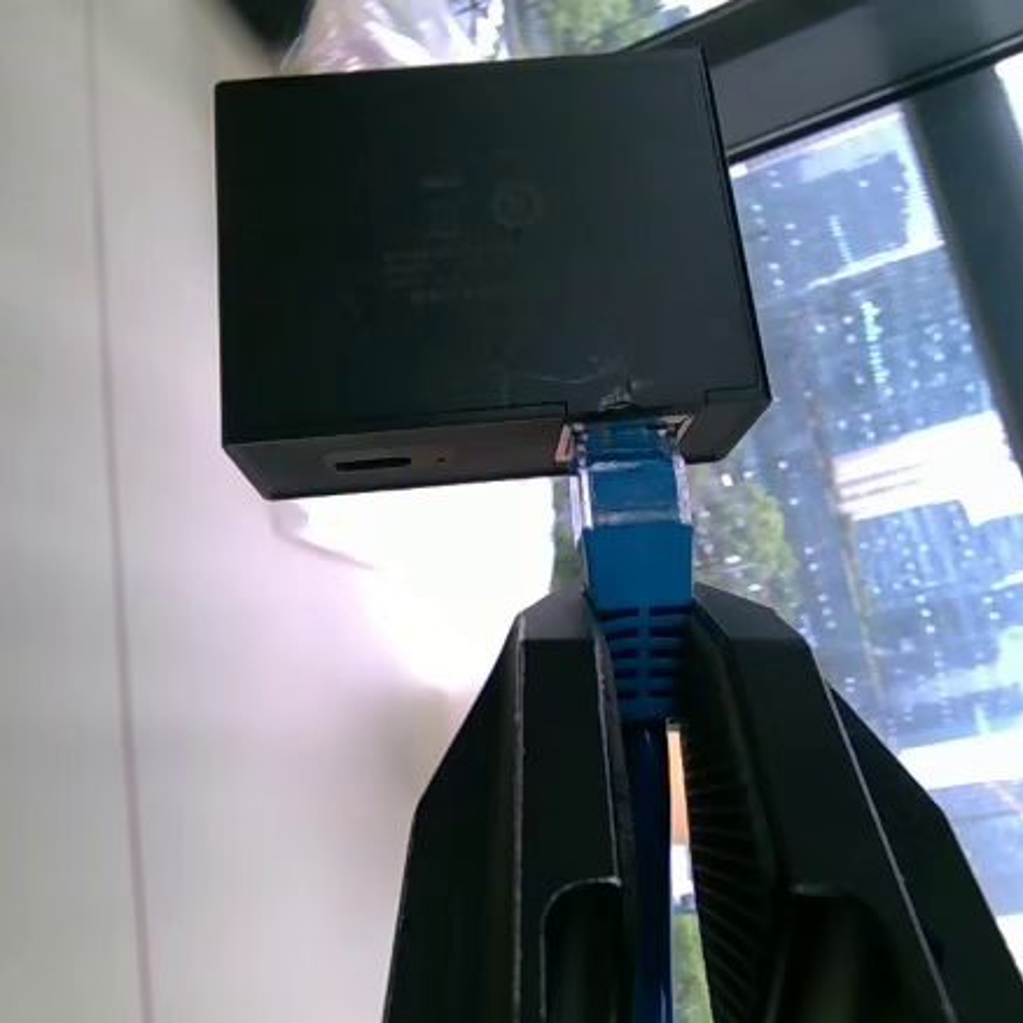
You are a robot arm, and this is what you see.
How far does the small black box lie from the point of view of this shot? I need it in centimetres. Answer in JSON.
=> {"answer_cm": 10}
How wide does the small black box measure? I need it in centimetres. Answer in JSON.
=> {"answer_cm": 6}
